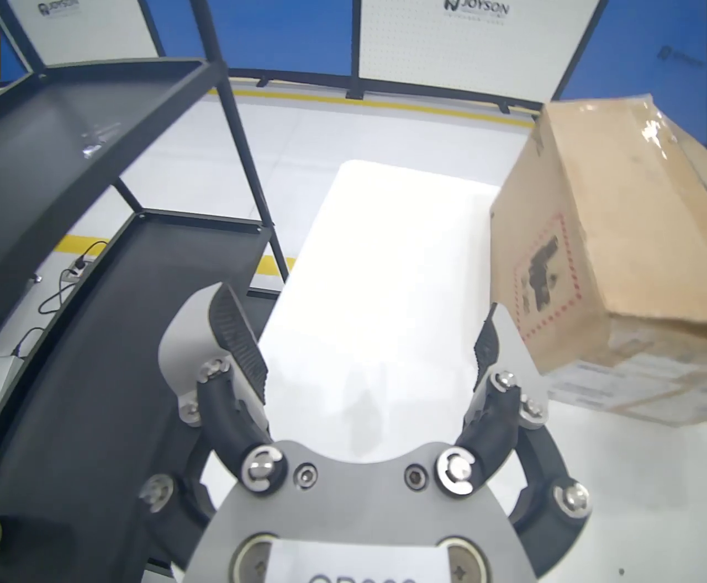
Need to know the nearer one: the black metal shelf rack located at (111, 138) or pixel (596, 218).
pixel (596, 218)
